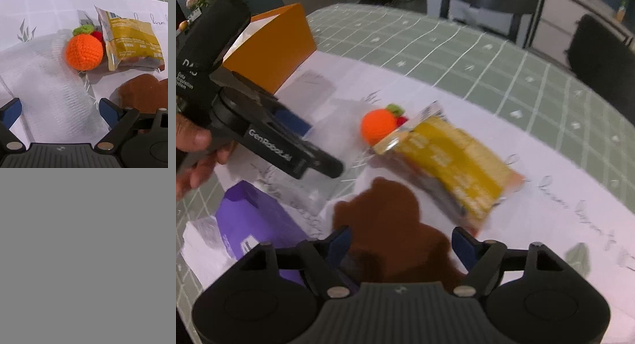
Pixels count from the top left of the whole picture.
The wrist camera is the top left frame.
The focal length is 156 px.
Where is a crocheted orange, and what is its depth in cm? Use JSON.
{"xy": [84, 52], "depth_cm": 15.6}
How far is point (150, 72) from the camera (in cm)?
21.2
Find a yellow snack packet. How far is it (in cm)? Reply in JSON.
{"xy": [128, 37], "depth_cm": 17.4}
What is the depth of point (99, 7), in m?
0.23
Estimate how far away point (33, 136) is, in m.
0.15
